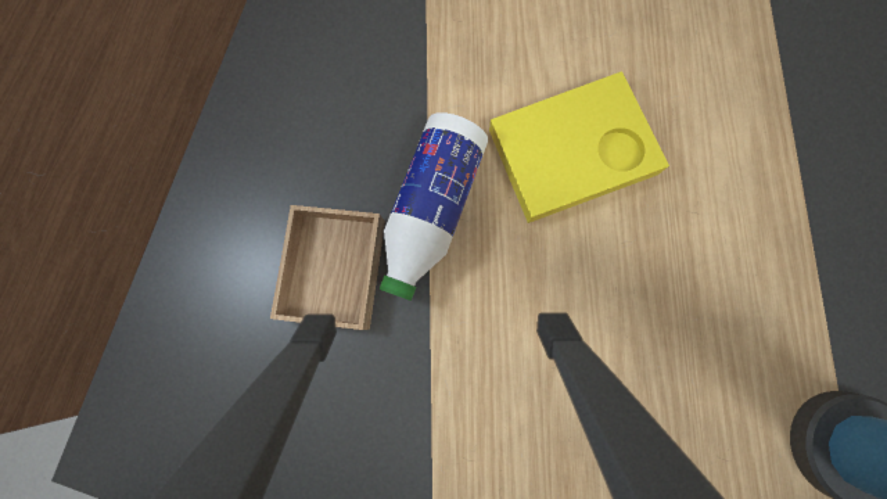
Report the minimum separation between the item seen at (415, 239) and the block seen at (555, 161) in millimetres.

12

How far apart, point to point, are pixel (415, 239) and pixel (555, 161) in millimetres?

152

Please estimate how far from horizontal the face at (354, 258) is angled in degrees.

0

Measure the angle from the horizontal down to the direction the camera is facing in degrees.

80

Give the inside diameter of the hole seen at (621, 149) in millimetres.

43

